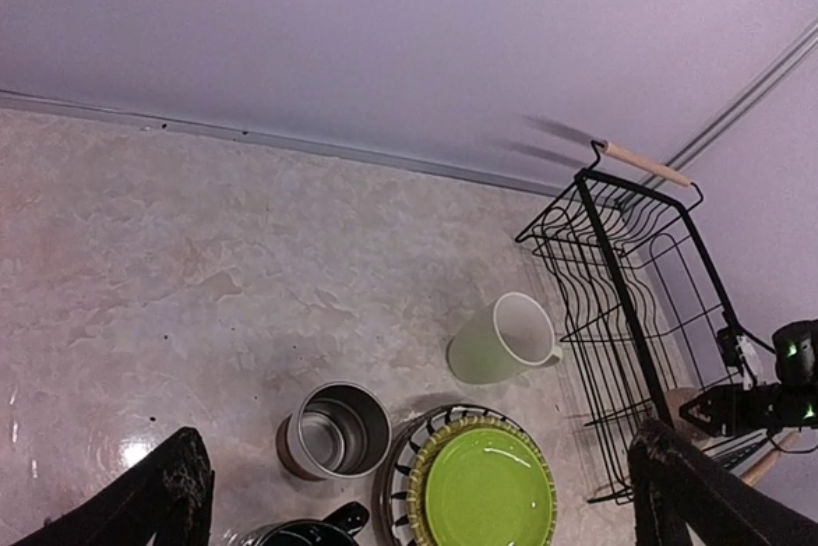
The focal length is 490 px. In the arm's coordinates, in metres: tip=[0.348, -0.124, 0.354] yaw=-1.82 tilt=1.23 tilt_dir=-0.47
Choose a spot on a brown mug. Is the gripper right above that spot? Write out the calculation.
Brown mug: at (332, 429)
Spot straight below the gripper: (204, 521)
Gap right in the image ≈ 0.106 m
Gap up in the image ≈ 0.101 m
Image right, in the arm's axes = (cos(yaw), sin(yaw)) = (cos(-1.82), sin(-1.82)) = (-0.247, -0.969)
Image up, in the arm's axes = (-sin(yaw), cos(yaw)) = (0.969, -0.247)
Move = gap right × image right + gap up × image up = 0.106 × (-0.247, -0.969) + 0.101 × (0.969, -0.247) = (0.072, -0.128) m
New position = tip + move = (0.348, -0.124) + (0.072, -0.128) = (0.420, -0.252) m
Distance to move = √(0.072² + (-0.128)²) = 0.147 m
Lined up (within 0.02 m)? 0.147 ≥ 0.02, so no
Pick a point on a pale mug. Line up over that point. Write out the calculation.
Pale mug: at (499, 341)
Spot straight below the gripper: (204, 521)
Gap right in the image ≈ 0.234 m
Gap up in the image ≈ 0.181 m
Image right, in the arm's axes = (cos(yaw), sin(yaw)) = (cos(-1.82), sin(-1.82)) = (-0.247, -0.969)
Image up, in the arm's axes = (-sin(yaw), cos(yaw)) = (0.969, -0.247)
Move = gap right × image right + gap up × image up = 0.234 × (-0.247, -0.969) + 0.181 × (0.969, -0.247) = (0.118, -0.271) m
New position = tip + move = (0.348, -0.124) + (0.118, -0.271) = (0.466, -0.395) m
Distance to move = √(0.118² + (-0.271)²) = 0.296 m
Lined up before the move (within 0.02 m)? 0.296 ≥ 0.02, so no
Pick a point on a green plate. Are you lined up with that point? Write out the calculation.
Green plate: at (483, 490)
Spot straight below the gripper: (204, 521)
Gap right in the image ≈ 0.247 m
Gap up in the image ≈ 0.046 m
Image right, in the arm's axes = (cos(yaw), sin(yaw)) = (cos(-1.82), sin(-1.82)) = (-0.247, -0.969)
Image up, in the arm's axes = (-sin(yaw), cos(yaw)) = (0.969, -0.247)
Move = gap right × image right + gap up × image up = 0.247 × (-0.247, -0.969) + 0.046 × (0.969, -0.247) = (-0.016, -0.251) m
New position = tip + move = (0.348, -0.124) + (-0.016, -0.251) = (0.332, -0.375) m
Distance to move = √((-0.016)² + (-0.251)²) = 0.252 m
Lined up (within 0.02 m)? 0.252 ≥ 0.02, so no
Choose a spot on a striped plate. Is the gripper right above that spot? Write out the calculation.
Striped plate: at (408, 448)
Spot straight below the gripper: (204, 521)
Gap right in the image ≈ 0.169 m
Gap up in the image ≈ 0.084 m
Image right, in the arm's axes = (cos(yaw), sin(yaw)) = (cos(-1.82), sin(-1.82)) = (-0.247, -0.969)
Image up, in the arm's axes = (-sin(yaw), cos(yaw)) = (0.969, -0.247)
Move = gap right × image right + gap up × image up = 0.169 × (-0.247, -0.969) + 0.084 × (0.969, -0.247) = (0.040, -0.185) m
New position = tip + move = (0.348, -0.124) + (0.040, -0.185) = (0.388, -0.309) m
Distance to move = √(0.040² + (-0.185)²) = 0.189 m
Lined up (within 0.02 m)? 0.189 ≥ 0.02, so no
